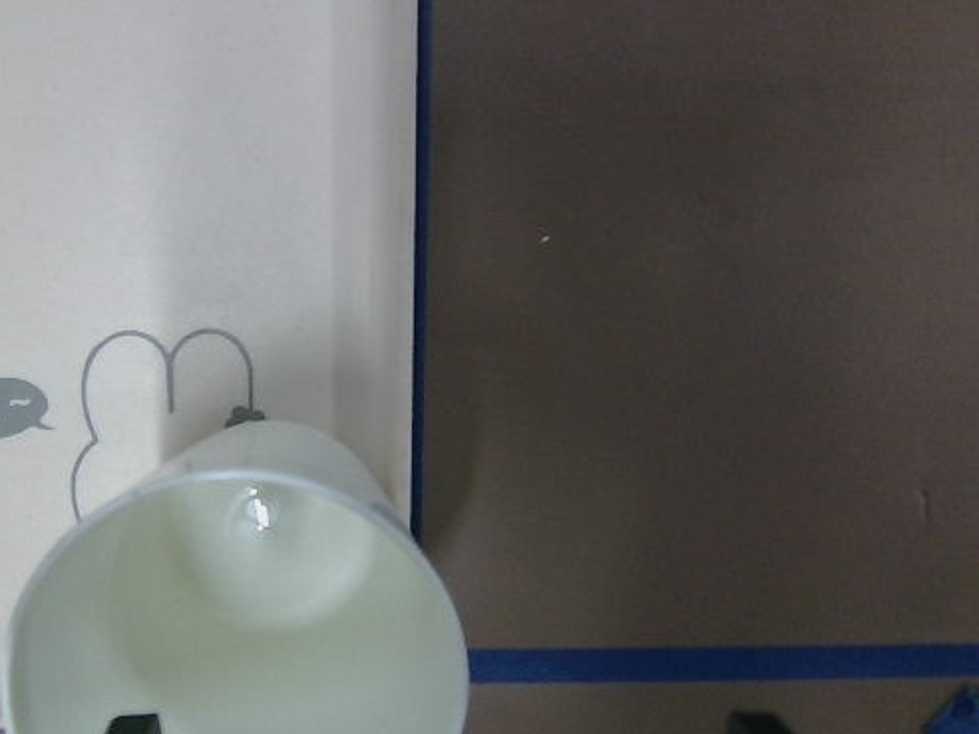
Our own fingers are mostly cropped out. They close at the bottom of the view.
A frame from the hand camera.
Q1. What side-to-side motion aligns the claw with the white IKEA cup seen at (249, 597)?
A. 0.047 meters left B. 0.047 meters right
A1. A.

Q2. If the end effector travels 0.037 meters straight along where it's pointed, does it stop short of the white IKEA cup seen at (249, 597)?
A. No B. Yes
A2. B.

